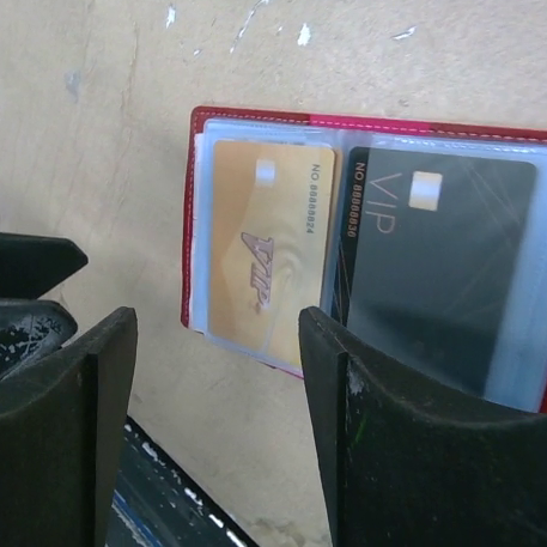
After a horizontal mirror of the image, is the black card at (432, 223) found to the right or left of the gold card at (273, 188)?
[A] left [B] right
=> A
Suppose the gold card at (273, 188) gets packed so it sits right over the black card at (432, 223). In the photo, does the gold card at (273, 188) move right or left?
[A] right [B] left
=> A
